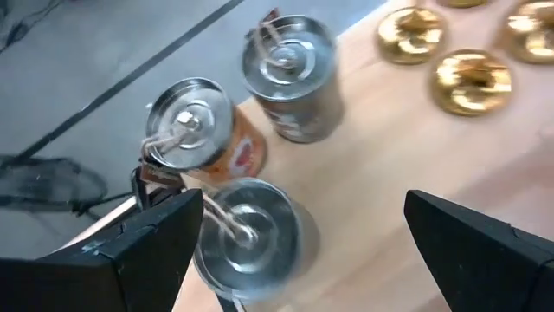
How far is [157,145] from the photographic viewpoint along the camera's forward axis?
0.213 metres

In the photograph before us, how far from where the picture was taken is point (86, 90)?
1736 mm

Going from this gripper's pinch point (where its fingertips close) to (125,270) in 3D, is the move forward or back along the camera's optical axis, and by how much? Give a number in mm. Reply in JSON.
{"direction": "back", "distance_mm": 46}

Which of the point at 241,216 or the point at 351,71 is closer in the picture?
the point at 241,216

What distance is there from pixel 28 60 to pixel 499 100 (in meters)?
2.633

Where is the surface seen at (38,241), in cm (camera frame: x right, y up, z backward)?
(-137.9, -47.2, -159.1)

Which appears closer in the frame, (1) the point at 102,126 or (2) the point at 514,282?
(2) the point at 514,282

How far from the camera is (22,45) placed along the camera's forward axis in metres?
1.976

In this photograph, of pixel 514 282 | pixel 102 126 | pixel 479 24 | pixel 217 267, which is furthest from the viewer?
pixel 102 126

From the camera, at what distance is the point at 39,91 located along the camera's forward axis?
183.0 centimetres

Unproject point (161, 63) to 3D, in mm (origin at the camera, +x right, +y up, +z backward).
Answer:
(-697, 564, -1654)

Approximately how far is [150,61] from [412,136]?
176.8 centimetres

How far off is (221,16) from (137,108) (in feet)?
2.386

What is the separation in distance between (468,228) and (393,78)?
231 mm

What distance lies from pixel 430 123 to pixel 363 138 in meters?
0.060

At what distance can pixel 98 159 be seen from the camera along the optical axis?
5.209 feet

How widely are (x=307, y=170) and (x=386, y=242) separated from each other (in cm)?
9.6

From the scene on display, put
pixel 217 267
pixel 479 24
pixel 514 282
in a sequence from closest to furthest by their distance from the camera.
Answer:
1. pixel 514 282
2. pixel 217 267
3. pixel 479 24

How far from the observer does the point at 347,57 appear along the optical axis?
0.292 metres

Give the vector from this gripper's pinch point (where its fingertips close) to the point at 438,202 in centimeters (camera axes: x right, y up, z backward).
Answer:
(4.2, 0.5, 1.9)

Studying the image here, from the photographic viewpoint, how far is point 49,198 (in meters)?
1.510

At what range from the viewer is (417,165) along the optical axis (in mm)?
254

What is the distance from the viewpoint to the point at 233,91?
147.4 cm

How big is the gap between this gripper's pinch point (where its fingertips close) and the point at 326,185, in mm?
166

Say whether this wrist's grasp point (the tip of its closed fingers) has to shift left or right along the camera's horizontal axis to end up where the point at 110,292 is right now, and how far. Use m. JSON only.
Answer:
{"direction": "left", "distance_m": 0.046}

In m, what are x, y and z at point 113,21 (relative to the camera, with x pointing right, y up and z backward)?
(-1.083, 0.902, -1.820)

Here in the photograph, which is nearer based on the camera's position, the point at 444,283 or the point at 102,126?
the point at 444,283
